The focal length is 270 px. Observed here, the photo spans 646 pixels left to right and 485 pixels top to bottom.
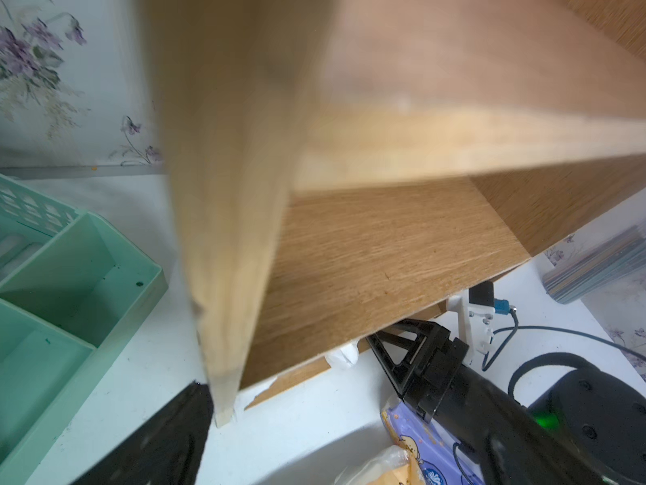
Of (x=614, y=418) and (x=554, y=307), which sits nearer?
(x=614, y=418)

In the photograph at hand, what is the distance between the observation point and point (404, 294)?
0.664ft

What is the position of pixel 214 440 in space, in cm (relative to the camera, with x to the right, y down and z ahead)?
(-10.2, 17.7, 27.0)

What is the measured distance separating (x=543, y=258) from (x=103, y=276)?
0.783 meters

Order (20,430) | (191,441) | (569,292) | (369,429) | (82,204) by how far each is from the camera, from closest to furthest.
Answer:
(191,441) < (20,430) < (369,429) < (82,204) < (569,292)

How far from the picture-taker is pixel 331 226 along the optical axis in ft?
0.718

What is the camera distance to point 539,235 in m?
0.268

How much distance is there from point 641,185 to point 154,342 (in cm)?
46.0

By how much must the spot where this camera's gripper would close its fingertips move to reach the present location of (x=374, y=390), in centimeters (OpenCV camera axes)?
(5.7, 12.1, 23.7)

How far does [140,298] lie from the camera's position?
0.281 metres

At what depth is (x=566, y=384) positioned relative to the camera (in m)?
0.182

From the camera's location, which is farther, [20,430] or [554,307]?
[554,307]

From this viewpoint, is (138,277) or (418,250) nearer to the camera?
(418,250)

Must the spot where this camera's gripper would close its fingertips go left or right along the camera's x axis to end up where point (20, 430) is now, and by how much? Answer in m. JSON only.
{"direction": "left", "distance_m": 0.239}

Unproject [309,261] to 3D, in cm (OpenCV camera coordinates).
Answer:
(-0.9, 1.2, 19.7)

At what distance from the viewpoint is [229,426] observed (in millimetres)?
278

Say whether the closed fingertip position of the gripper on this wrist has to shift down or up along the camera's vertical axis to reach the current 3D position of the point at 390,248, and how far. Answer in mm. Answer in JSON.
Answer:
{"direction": "up", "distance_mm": 45}

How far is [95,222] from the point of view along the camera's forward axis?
0.267 metres

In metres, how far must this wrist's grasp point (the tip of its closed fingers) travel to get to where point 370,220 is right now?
0.160

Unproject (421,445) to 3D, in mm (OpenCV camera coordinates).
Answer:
(104, 199, 280)

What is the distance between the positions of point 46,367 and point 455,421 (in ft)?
1.159

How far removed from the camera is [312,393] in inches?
12.31

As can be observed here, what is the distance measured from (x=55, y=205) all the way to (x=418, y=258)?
327 millimetres

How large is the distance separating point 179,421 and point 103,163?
17.74 inches

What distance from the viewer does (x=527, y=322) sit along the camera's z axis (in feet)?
1.520

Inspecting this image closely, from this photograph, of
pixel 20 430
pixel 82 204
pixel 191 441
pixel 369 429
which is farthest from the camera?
pixel 82 204

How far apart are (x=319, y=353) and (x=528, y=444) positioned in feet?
0.368
